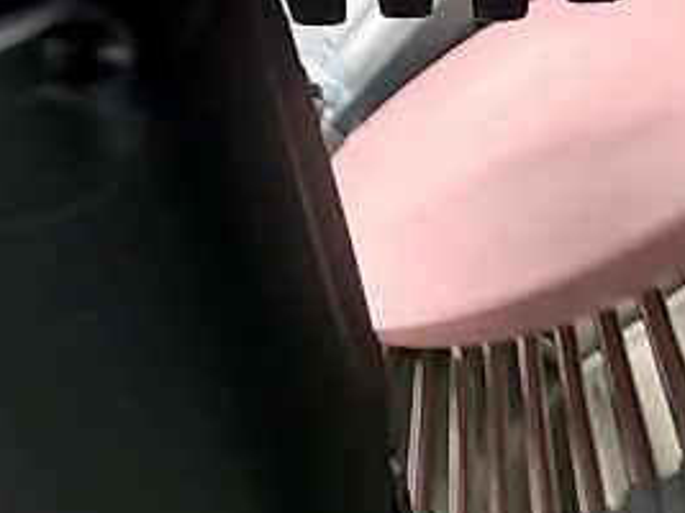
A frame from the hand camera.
Which would the camera see as farther away: the point at (x=162, y=509) or the point at (x=409, y=80)?
(A) the point at (x=409, y=80)
(B) the point at (x=162, y=509)
(A)

Estimate how far from the lens the point at (x=329, y=432) is. Give it in inches. Roughly is fine.
3 inches

How far apart are the point at (x=409, y=80) and the point at (x=224, y=306) in real space, point to point?
(A) 22 inches
(B) 41 inches
(C) 12 inches
(C)

Please report the distance between the lens and the point at (x=327, y=368).
(A) 2 inches
(B) 3 inches
(C) 5 inches
(B)

Is the point at (x=298, y=509) more in the foreground than the point at (x=622, y=60)?
(A) Yes
(B) No
(A)

I need the actual distance from the point at (x=622, y=60) to the point at (x=329, y=432), not the on-screen one.
(A) 2 inches
(B) 8 inches
(C) 4 inches
(B)

